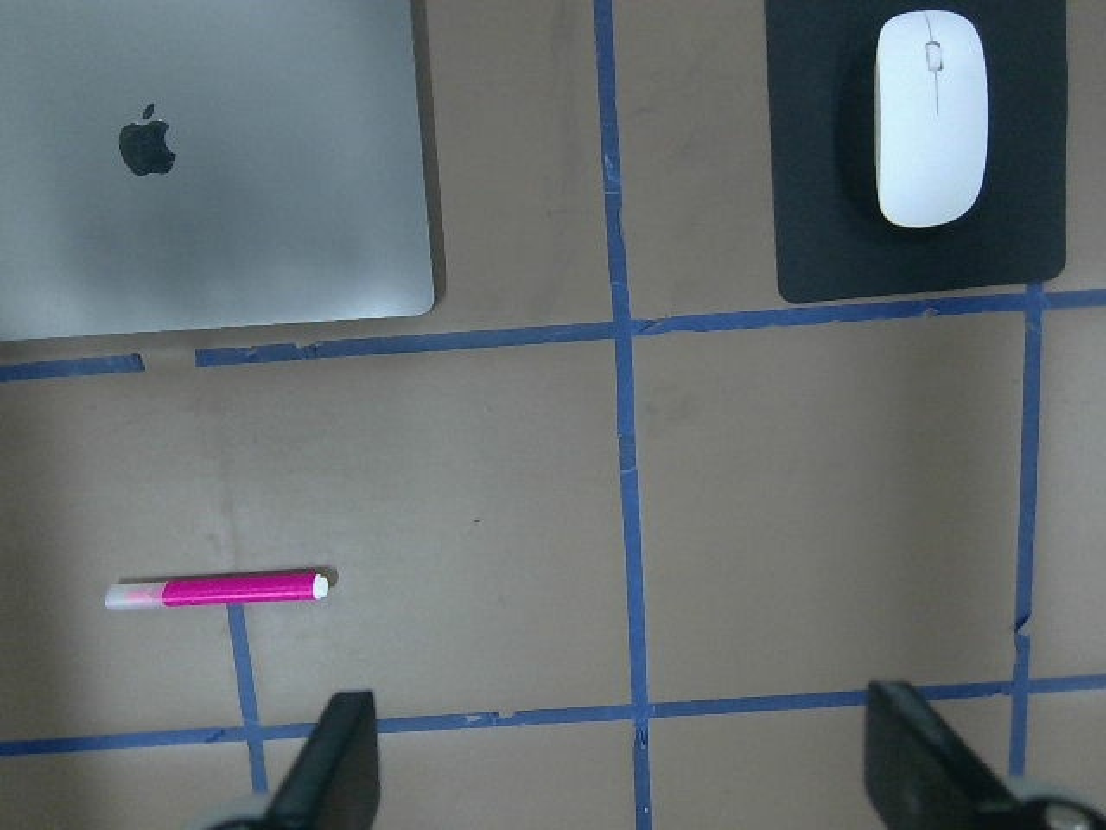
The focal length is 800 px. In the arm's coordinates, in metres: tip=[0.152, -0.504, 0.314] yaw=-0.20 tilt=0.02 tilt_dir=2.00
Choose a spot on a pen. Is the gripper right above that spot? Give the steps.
Pen: pixel (216, 590)
Where the gripper would land: (583, 459)
Gap right in the picture: about -0.223 m
Gap up in the picture: about -0.075 m
Picture right, in the arm's axes = (cos(yaw), sin(yaw)) = (cos(-0.20), sin(-0.20)) = (0.980, -0.199)
Picture up, in the arm's axes = (-sin(yaw), cos(yaw)) = (0.199, 0.980)
Move = gap right * picture right + gap up * picture up = -0.223 * (0.980, -0.199) + (-0.075) * (0.199, 0.980) = (-0.233, -0.029) m
Target = tip + move = (0.152, -0.504) + (-0.233, -0.029) = (-0.081, -0.533) m
Length of the move = sqrt((-0.233)^2 + (-0.029)^2) = 0.235 m
Lined up (within 0.02 m)? 0.235 >= 0.02, so no
